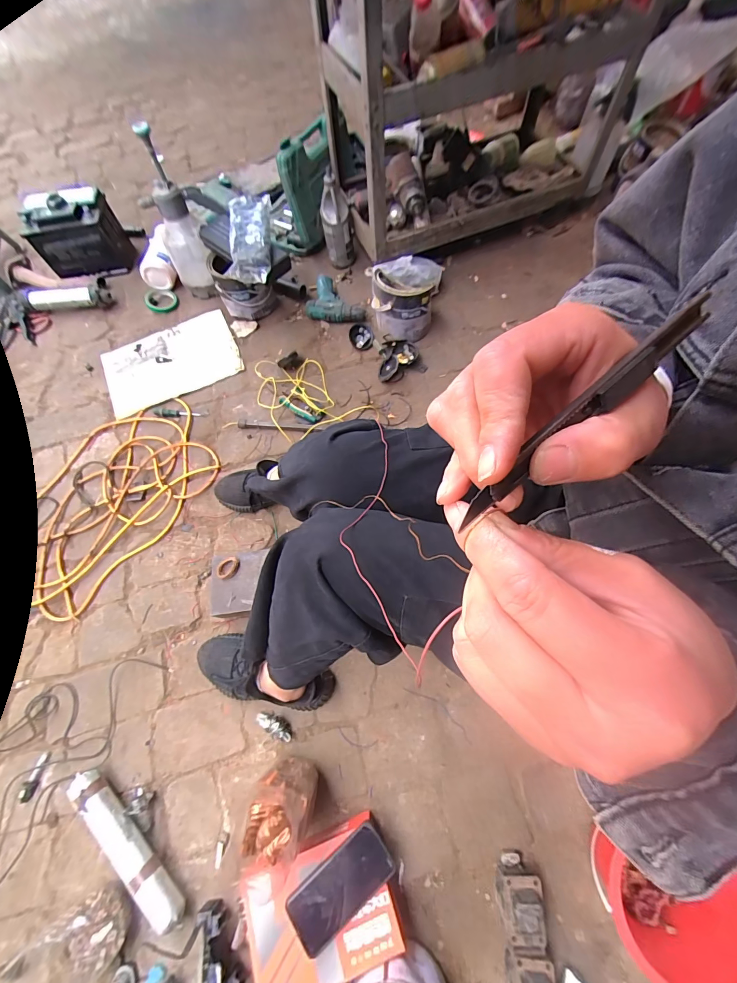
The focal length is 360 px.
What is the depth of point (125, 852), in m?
0.58
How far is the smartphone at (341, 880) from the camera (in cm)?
54.3
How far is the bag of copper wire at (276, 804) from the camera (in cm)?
57.7
